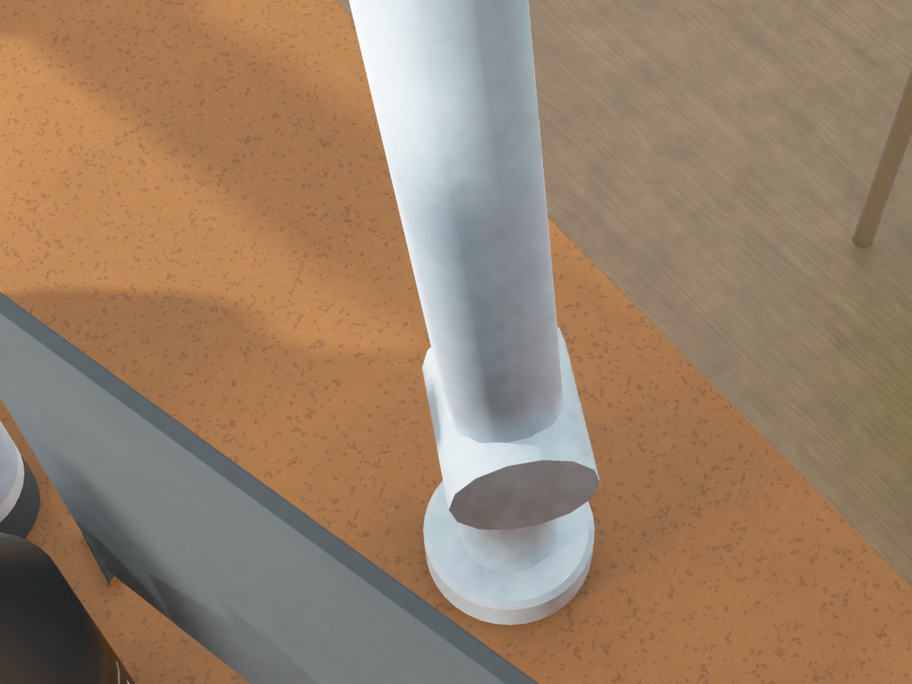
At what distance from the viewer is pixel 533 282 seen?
2.209ft

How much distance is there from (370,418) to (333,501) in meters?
0.068

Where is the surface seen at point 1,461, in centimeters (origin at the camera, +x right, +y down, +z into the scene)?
(-28.8, 7.6, 94.2)

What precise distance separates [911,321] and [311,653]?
4.812ft

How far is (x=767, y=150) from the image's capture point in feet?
6.886

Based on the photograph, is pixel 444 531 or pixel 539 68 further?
pixel 539 68

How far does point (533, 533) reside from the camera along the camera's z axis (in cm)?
90.0

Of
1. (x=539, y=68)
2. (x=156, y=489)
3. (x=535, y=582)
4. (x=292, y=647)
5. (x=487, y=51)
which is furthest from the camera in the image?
(x=539, y=68)

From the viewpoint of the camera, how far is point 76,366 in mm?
551

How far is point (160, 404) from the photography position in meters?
1.056

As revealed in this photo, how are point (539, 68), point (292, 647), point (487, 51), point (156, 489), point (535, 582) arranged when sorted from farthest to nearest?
point (539, 68), point (535, 582), point (292, 647), point (156, 489), point (487, 51)

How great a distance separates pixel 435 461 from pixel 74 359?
49.7 centimetres

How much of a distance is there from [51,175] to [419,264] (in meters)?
0.591

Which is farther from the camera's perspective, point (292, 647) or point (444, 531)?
point (444, 531)

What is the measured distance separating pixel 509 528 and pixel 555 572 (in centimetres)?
10.6

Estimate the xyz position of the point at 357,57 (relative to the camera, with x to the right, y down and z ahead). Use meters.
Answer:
(-0.081, -0.233, 1.219)

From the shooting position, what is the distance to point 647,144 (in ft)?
6.925

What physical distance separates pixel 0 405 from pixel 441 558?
0.346 m

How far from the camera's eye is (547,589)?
3.080ft

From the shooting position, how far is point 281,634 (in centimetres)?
65.9

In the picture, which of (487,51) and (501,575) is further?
(501,575)

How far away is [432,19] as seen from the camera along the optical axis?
50.9cm

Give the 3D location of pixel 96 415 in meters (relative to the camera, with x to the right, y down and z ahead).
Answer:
(-0.140, 0.029, 0.580)
